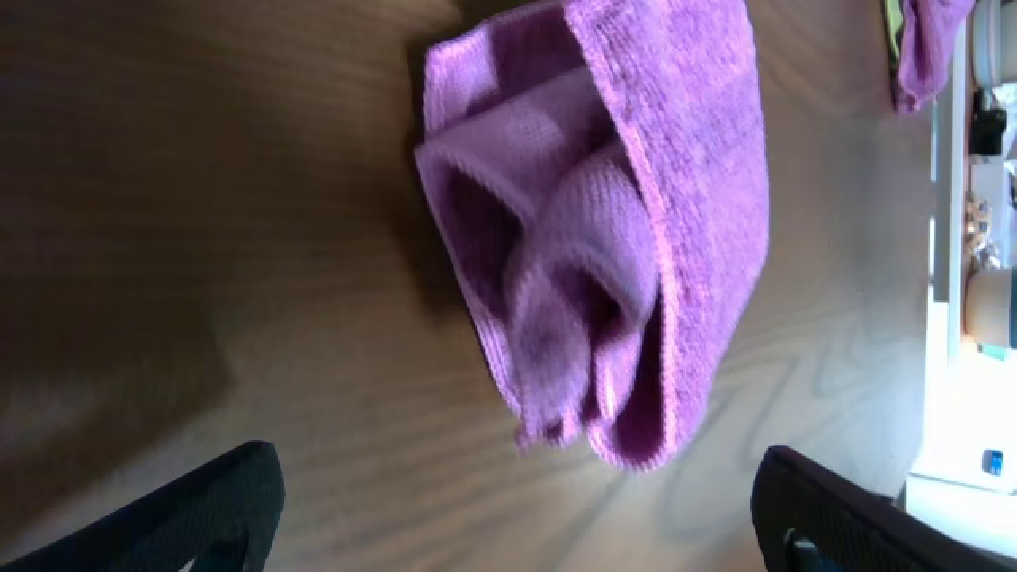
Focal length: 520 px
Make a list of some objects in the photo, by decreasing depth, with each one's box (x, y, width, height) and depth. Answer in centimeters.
- black plastic object: [969, 91, 38, 65], 108.6 cm
- purple cloth: [893, 0, 81, 113], 54.0 cm
- purple cloth: [416, 0, 353, 470], 11.5 cm

